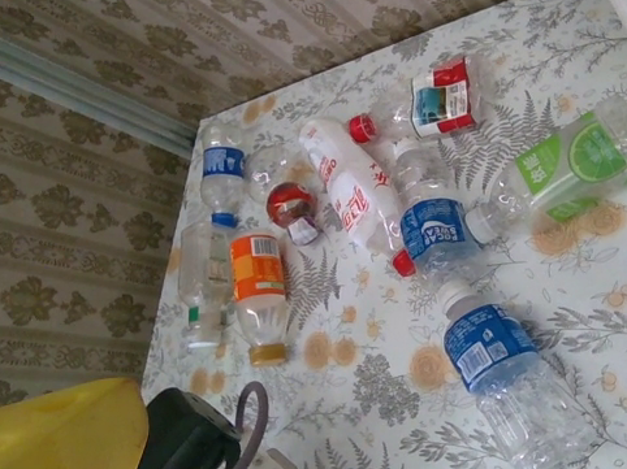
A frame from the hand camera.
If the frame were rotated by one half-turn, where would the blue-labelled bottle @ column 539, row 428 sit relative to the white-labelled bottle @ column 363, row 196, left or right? left
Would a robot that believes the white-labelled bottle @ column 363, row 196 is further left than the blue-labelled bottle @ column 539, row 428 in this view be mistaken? no
